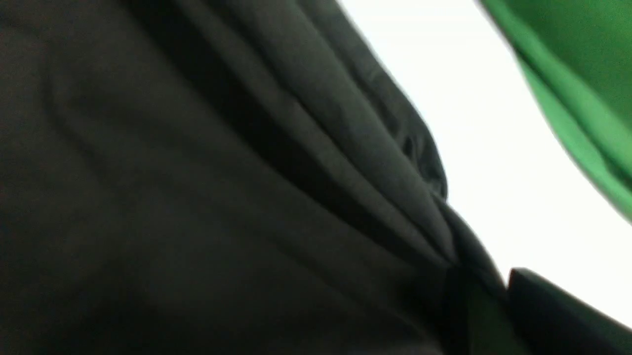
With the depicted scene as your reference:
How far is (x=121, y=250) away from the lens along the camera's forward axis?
0.607 feet

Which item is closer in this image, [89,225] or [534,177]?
[89,225]

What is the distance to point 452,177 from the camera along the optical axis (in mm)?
241

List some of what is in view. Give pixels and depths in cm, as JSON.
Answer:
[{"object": "white desktop", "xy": [469, 124], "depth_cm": 25.1}]

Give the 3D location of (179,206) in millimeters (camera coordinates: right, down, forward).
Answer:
(-63, 9, 196)

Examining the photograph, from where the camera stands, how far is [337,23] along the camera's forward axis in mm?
231

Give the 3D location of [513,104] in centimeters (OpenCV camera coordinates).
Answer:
(11.1, -4.8, 26.5)

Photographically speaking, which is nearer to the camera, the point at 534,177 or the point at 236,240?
the point at 236,240

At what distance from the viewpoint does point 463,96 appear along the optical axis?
0.253 meters

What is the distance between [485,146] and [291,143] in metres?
0.114

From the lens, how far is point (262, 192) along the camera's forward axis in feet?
0.680

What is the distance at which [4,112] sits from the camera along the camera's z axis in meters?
0.179

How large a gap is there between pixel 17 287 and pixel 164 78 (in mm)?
102

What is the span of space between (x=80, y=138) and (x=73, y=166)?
1.2cm

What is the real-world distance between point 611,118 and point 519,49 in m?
0.066

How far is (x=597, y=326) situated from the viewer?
0.082 meters

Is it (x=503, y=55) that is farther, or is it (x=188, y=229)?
(x=503, y=55)

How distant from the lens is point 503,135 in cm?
25.8
